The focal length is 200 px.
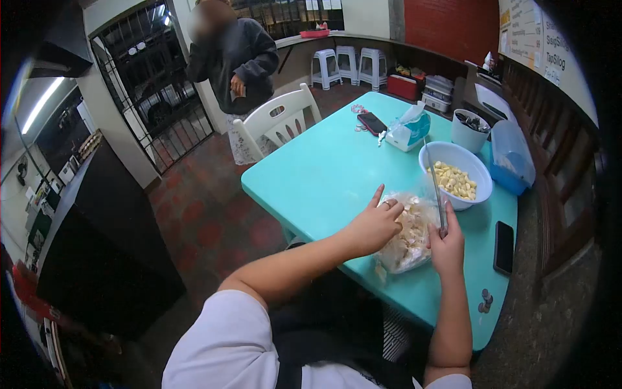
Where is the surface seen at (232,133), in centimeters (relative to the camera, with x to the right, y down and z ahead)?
(-45.1, -41.6, 113.0)

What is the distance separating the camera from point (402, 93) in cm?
219.2

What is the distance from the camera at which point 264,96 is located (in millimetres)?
929

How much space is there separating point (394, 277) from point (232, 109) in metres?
1.07

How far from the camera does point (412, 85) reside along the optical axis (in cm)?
196.2

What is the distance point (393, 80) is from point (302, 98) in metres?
2.05

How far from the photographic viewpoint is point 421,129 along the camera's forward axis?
24.34 inches

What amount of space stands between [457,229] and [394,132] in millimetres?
471

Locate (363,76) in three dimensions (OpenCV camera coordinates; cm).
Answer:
(90.8, -190.8, 254.6)

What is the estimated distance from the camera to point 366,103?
34.47 inches

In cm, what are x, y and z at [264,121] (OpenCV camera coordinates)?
(-17.1, -33.5, 79.8)

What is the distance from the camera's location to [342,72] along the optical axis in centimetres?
261.5

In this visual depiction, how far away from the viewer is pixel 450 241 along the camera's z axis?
0.869ft

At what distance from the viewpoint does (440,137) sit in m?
0.65

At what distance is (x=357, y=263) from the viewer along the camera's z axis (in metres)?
0.41
